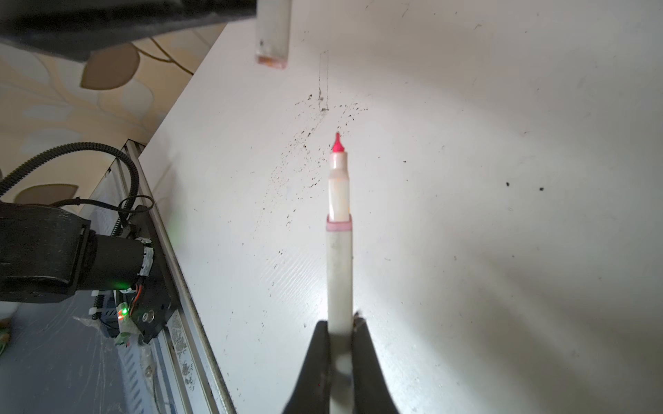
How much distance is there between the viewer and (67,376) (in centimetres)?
34.3

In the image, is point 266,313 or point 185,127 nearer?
point 266,313

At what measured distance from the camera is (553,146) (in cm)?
15.8

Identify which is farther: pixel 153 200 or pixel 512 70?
pixel 153 200

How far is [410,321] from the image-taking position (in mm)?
167

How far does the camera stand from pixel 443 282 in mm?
164

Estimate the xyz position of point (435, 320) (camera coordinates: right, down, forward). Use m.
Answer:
(0.066, 0.077, 0.161)

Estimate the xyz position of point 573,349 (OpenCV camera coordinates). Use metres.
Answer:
(0.127, 0.076, 0.127)

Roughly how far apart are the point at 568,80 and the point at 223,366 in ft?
1.217

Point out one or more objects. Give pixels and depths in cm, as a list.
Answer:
- uncapped white pen (338, 258): 7.9 cm

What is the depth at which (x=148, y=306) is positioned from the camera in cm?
29.1

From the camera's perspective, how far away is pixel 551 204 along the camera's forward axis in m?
0.149

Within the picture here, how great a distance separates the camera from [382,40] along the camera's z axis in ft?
0.836

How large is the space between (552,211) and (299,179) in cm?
21.1

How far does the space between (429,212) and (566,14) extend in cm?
17.6

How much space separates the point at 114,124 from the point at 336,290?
629mm

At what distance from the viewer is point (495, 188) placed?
166 mm

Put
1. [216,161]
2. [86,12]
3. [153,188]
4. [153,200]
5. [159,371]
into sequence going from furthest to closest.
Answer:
1. [153,188]
2. [153,200]
3. [216,161]
4. [159,371]
5. [86,12]
